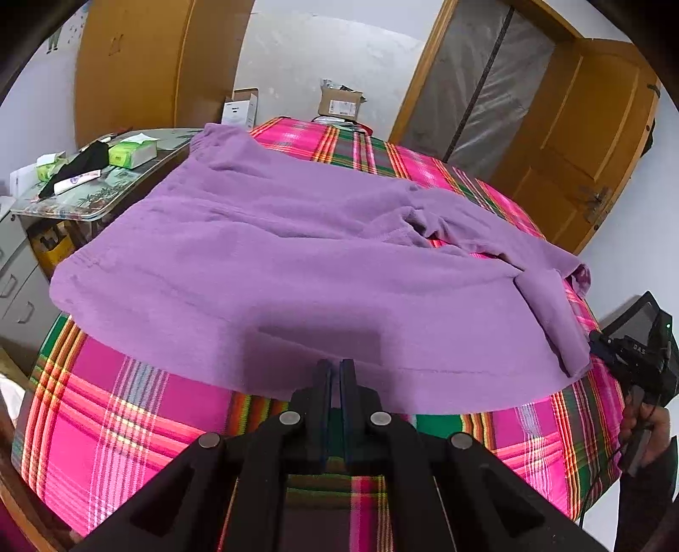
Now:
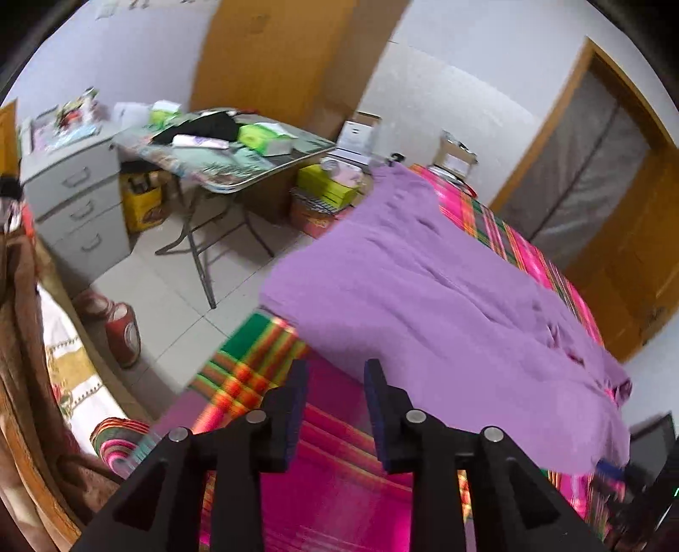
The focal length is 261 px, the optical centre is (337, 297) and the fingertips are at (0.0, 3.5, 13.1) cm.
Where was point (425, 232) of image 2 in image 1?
[230, 177]
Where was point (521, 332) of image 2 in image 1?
[362, 239]
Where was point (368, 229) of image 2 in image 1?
[153, 201]
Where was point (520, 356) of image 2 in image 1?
[358, 269]
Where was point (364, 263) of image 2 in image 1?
[139, 234]
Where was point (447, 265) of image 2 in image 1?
[248, 201]
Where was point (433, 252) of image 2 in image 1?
[232, 194]
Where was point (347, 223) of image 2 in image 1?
[138, 203]
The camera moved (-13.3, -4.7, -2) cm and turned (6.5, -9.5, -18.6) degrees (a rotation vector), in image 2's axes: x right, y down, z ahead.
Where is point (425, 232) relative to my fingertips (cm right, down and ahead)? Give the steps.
Same point in image 1: (230, 177)
Lens distortion: too large to triangulate
Estimated depth ≈ 28.2 cm
Right of the camera ≈ 10.2 cm
Down from the camera ≈ -7.5 cm
Offset = (right, down, depth) - fingertips = (10.2, -7.5, 28.2) - (0.0, 3.5, 13.1) = (10.2, -11.0, 15.1) cm
If I closed now, would that point be between the fingertips? no
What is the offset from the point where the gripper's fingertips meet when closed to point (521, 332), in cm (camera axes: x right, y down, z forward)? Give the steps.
Same point in image 1: (362, 239)
Lens distortion: too large to triangulate
Estimated depth ≈ 22.7 cm
Right of the camera ≈ 19.8 cm
Down from the camera ≈ 3.8 cm
Offset = (right, down, depth) - fingertips = (19.8, 3.8, 22.7) - (0.0, 3.5, 13.1) = (19.8, 0.3, 9.6) cm
If I closed now, would that point be between the fingertips? no
